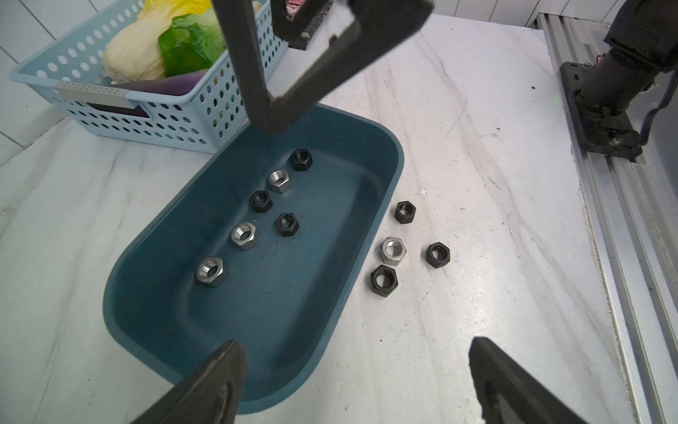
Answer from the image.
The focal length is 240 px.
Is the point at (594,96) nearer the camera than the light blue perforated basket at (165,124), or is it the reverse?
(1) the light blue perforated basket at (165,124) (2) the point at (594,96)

1

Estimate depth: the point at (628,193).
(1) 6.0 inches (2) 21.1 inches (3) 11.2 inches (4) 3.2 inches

3

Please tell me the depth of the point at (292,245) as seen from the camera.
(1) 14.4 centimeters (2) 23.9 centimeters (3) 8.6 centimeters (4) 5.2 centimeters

2

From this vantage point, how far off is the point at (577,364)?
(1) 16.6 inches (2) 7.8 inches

2

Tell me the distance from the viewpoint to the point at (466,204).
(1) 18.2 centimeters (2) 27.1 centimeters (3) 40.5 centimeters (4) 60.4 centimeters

2

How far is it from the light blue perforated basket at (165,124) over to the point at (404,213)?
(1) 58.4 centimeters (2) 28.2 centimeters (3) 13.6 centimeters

2

